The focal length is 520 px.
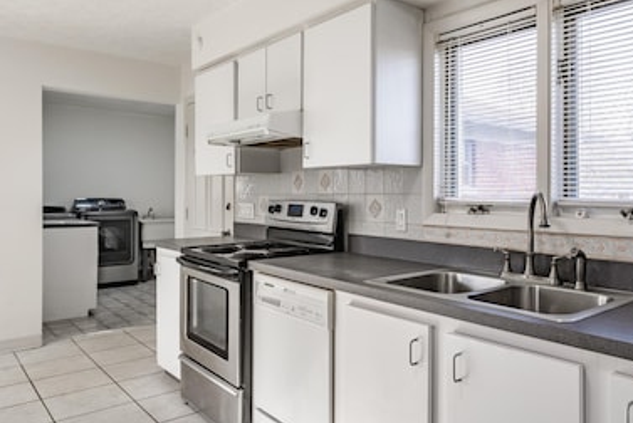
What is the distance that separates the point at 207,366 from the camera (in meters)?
2.89

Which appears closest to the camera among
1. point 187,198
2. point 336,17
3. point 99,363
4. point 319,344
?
point 319,344

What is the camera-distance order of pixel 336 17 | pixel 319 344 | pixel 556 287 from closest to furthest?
1. pixel 556 287
2. pixel 319 344
3. pixel 336 17

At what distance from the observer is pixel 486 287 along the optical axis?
2016 mm

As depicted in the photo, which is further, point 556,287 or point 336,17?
point 336,17

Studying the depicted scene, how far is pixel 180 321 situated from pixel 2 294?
1.96 metres

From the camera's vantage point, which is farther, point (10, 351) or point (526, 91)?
point (10, 351)

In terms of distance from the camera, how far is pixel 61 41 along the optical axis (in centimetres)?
438

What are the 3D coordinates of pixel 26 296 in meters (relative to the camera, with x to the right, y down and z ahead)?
(-2.22, 0.65, 4.47)

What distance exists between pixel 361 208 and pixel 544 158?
1.10 meters

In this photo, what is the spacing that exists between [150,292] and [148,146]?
2170 mm

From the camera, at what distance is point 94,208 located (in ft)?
21.7

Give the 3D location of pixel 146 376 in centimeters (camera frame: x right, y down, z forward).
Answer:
(-107, 107, 362)

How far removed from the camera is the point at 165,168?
7654 millimetres

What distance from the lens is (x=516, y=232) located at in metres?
2.05

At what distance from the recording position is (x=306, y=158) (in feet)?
9.00

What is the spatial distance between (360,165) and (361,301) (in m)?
0.76

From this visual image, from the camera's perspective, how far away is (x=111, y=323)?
5.11 meters

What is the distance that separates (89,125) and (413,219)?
573cm

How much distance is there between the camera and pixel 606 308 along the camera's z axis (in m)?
1.45

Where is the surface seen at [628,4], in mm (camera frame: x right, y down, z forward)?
(1119, -745, 1720)

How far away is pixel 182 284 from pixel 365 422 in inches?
62.9

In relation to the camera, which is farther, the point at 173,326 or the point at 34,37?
the point at 34,37
